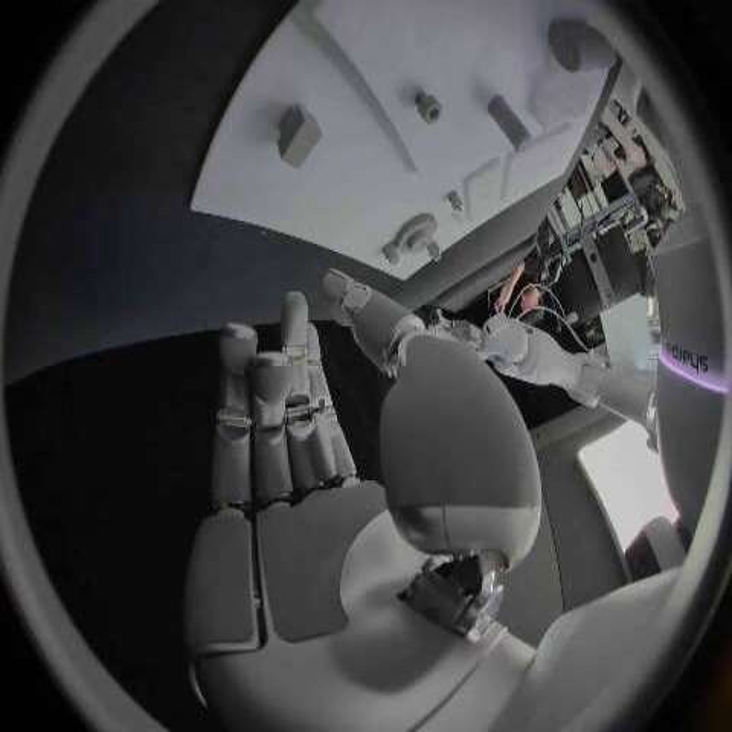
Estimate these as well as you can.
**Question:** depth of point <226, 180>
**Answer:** It's roughly 9.0 centimeters from the lens.

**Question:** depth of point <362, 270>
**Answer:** It's roughly 30.6 centimeters from the lens.

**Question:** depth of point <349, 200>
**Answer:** It's roughly 16.1 centimeters from the lens.

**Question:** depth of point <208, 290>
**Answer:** It's roughly 16.9 centimeters from the lens.

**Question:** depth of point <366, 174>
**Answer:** It's roughly 14.1 centimeters from the lens.

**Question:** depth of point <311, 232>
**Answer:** It's roughly 17.6 centimeters from the lens.

